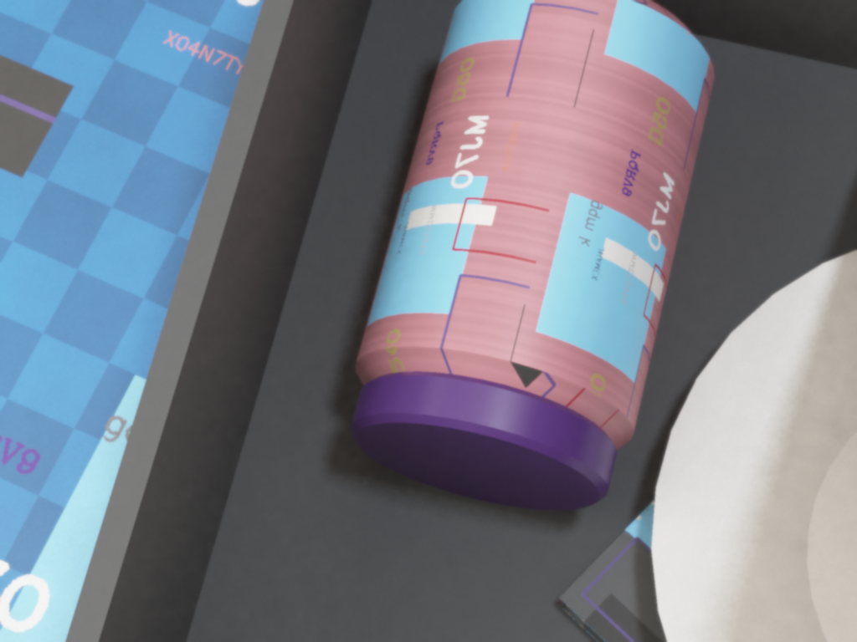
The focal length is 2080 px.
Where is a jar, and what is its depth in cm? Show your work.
Position in the image: (533, 249)
Edge pixels: (398, 212), (669, 273)
Size in pixels = √((669 − 398)² + (273 − 212)²) = 278 px
Actual size ≈ 7.9 cm
Distance = focal length × actual size ÷ size in pixels = 2080 × 7.9 ÷ 278 = 59.1 cm
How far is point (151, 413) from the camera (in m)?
0.510
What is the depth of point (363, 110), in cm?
66.4
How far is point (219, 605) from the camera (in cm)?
61.2
